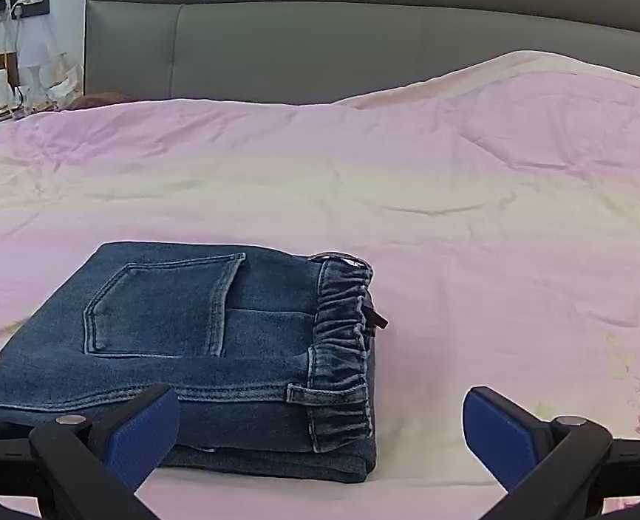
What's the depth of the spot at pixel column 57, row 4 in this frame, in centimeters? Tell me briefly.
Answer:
Close to 148.6cm.
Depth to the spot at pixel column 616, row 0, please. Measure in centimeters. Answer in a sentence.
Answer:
The spot at pixel column 616, row 0 sits about 114.6cm away.
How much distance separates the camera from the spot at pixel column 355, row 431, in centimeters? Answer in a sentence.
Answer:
It's about 34.9cm away.
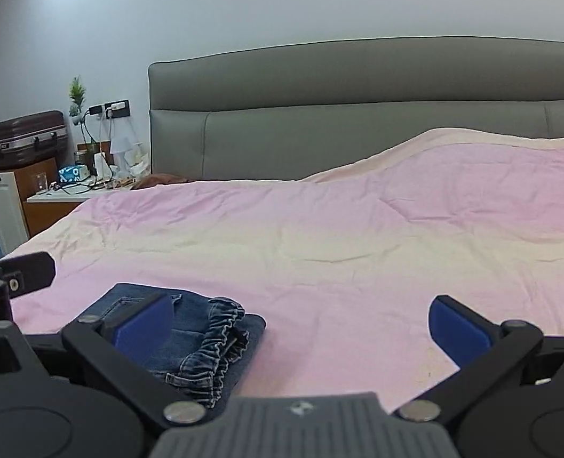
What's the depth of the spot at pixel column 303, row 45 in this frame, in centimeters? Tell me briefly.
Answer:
Close to 138.5cm.
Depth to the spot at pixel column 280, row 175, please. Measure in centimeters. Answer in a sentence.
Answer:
The spot at pixel column 280, row 175 sits about 141.0cm away.
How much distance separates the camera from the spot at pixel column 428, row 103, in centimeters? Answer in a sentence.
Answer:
It's about 125.2cm away.
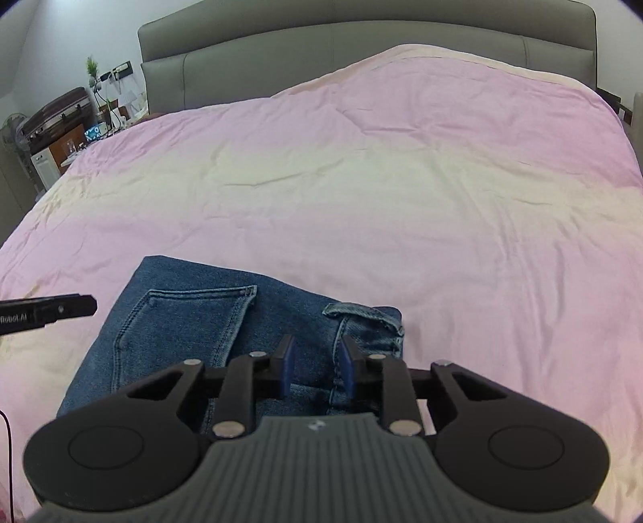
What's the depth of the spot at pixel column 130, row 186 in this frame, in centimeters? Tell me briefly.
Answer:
Close to 58.2cm.
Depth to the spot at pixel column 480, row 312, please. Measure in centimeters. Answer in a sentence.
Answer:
The spot at pixel column 480, row 312 sits about 27.1cm away.
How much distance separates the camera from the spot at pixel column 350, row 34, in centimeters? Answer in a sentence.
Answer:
It's about 74.8cm away.
